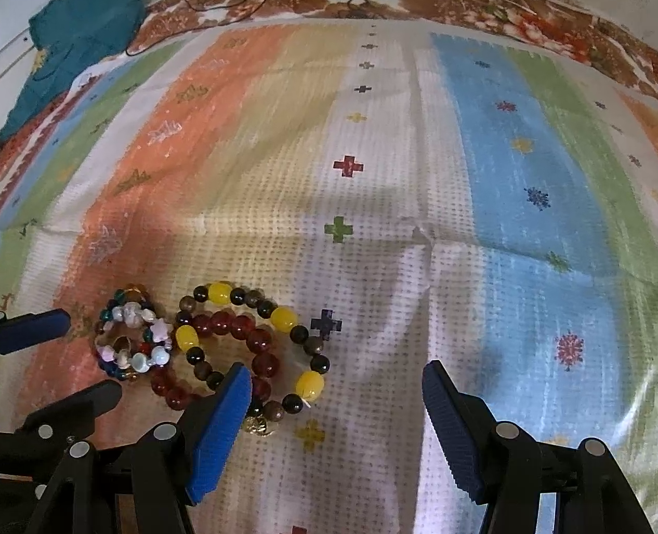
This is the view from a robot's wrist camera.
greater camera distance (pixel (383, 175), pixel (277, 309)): pixel (383, 175)
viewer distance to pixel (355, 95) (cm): 26.2
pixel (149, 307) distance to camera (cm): 17.8
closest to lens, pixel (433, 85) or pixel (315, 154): pixel (315, 154)
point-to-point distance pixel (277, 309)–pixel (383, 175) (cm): 11.4
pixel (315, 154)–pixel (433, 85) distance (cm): 15.7
